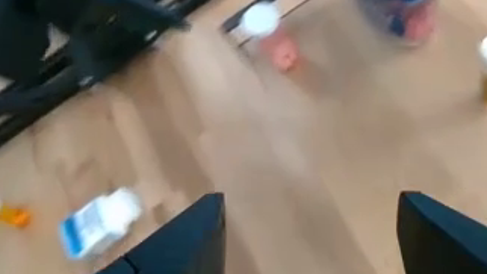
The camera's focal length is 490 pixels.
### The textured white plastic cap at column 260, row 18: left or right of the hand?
left

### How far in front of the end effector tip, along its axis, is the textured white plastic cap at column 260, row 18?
25.9 cm

